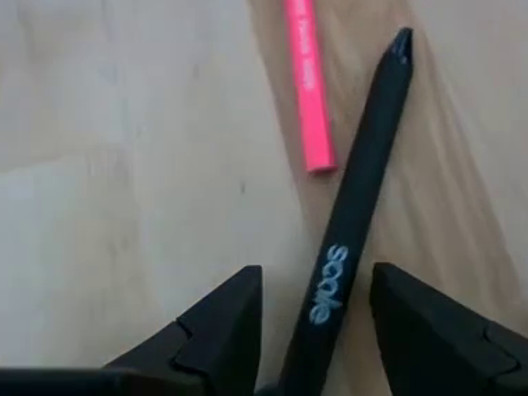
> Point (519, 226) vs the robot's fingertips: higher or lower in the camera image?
Higher
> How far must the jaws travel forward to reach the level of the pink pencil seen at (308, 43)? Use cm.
3.7cm
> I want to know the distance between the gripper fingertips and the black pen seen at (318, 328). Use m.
0.010m
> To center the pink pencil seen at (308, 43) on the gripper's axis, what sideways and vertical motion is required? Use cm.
Left 0.2cm; up 5.6cm
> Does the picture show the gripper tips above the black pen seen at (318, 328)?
Yes
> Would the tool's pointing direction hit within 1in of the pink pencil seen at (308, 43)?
No
